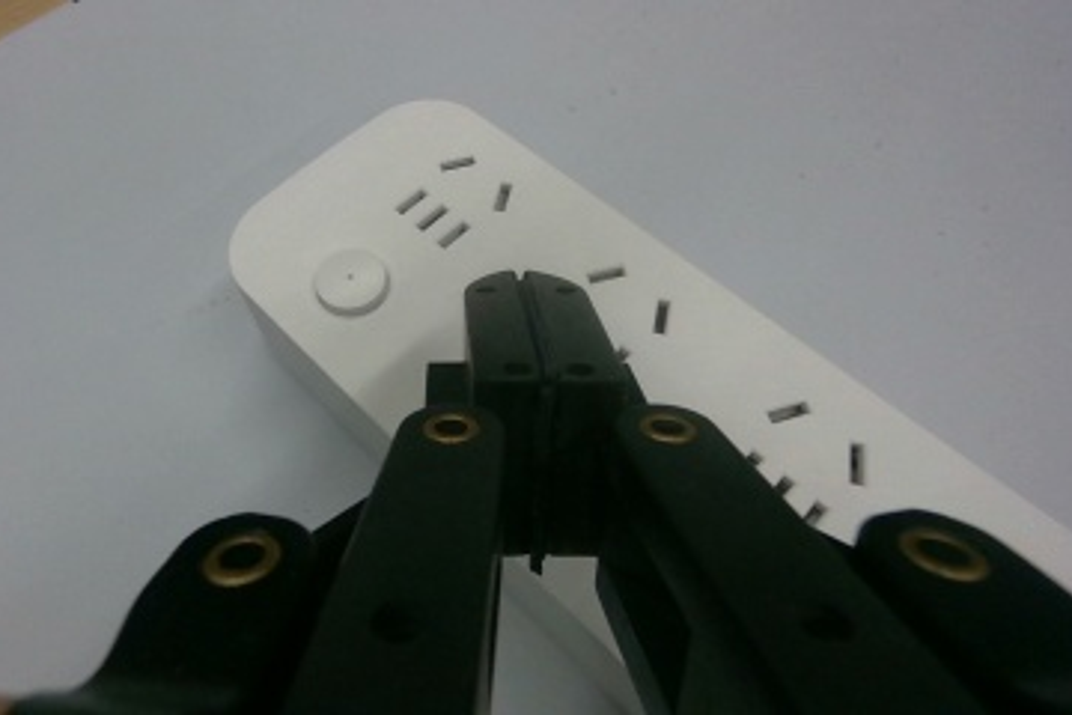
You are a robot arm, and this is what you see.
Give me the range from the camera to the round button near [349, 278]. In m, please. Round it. Somewhere near 0.13 m.
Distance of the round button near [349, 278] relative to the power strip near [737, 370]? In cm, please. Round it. ~8 cm
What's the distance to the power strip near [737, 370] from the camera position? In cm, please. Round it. Approximately 12 cm.
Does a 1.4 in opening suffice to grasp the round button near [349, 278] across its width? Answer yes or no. Yes.
